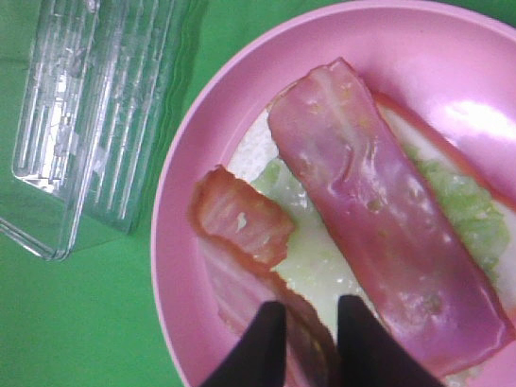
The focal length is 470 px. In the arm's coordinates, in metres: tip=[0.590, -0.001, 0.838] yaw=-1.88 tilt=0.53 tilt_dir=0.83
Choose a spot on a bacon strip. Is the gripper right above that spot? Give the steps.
Bacon strip: pixel (433, 298)
Where the gripper would land: (383, 268)
Error right in the image ≈ 0.020 m
Error up in the image ≈ -0.008 m
Image right, in the arm's axes = (cos(yaw), sin(yaw)) = (cos(-1.88), sin(-1.88)) = (-0.304, -0.953)
Image up, in the arm's axes = (-sin(yaw), cos(yaw)) = (0.953, -0.304)
Move = error right × image right + error up × image up = 0.020 × (-0.304, -0.953) + (-0.008) × (0.953, -0.304) = (-0.014, -0.017) m
Goal = tip + move = (0.590, -0.001) + (-0.014, -0.017) = (0.576, -0.018) m
Length of the move = √((-0.014)² + (-0.017)²) = 0.022 m
Lined up (within 0.02 m)? 0.022 ≥ 0.02, so no
